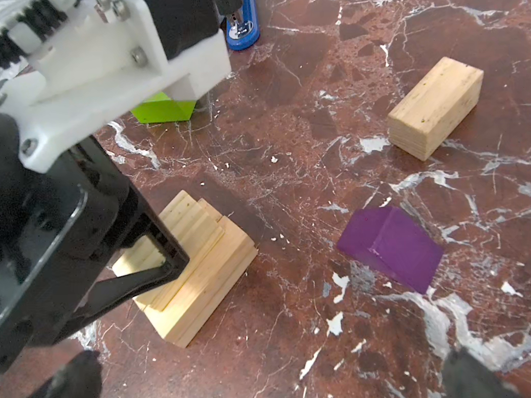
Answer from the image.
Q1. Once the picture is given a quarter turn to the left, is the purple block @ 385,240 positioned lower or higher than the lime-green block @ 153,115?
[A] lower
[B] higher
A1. B

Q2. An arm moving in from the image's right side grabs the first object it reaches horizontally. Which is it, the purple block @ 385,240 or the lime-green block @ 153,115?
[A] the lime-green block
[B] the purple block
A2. B

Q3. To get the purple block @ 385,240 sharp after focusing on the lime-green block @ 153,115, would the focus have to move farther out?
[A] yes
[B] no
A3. B

